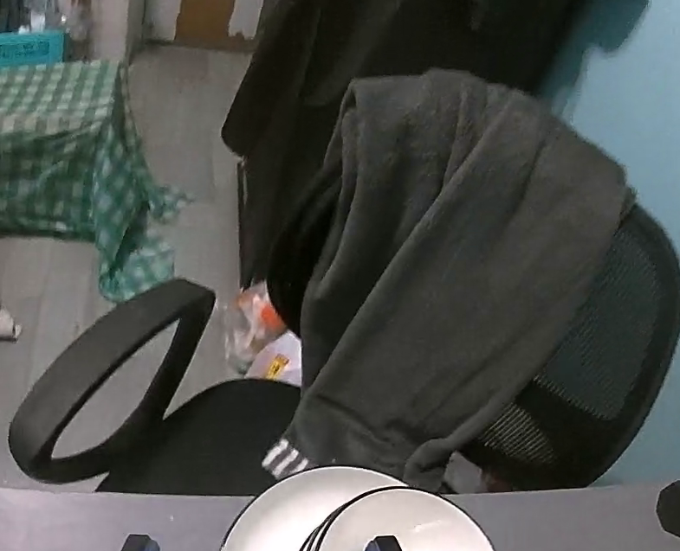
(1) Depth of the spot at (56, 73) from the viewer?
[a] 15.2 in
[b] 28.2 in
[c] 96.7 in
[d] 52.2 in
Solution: d
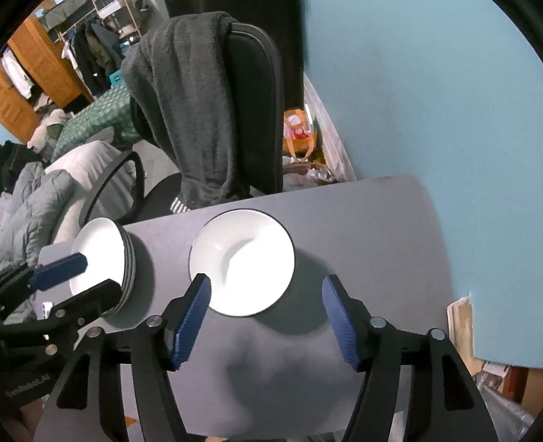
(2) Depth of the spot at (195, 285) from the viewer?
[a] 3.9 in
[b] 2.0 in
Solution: a
